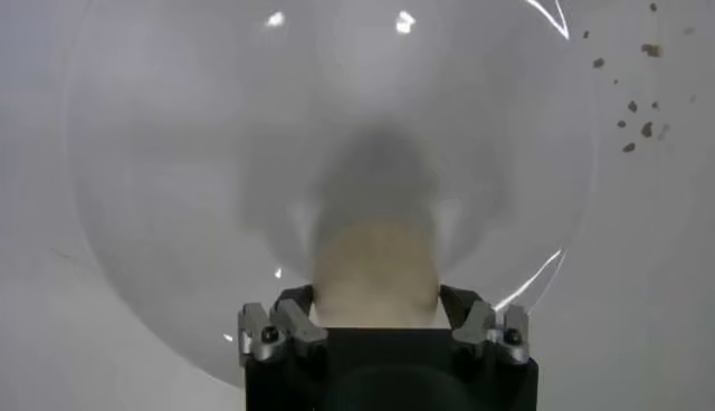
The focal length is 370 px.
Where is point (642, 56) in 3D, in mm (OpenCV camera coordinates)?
(201, -108, 259)

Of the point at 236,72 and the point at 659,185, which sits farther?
the point at 659,185

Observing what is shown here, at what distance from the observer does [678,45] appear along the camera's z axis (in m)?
0.260

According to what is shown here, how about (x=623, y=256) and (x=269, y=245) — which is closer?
(x=269, y=245)

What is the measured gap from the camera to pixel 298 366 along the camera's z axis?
0.140 meters

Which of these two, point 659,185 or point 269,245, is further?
point 659,185

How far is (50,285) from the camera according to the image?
235mm

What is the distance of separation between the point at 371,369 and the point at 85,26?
23.2 cm

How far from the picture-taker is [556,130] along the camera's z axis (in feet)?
0.817

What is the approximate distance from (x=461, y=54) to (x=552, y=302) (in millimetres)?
187

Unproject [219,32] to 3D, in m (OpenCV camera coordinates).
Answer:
(-0.087, -0.107, 0.223)

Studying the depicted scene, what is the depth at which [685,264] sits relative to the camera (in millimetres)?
273

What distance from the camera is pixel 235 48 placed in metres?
0.227

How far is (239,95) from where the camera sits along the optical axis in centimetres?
23.2

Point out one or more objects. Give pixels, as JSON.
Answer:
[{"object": "baozi", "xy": [374, 268]}]

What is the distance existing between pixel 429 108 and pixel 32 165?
10.14 inches

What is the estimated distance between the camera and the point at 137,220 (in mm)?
222

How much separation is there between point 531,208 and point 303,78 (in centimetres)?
17.7
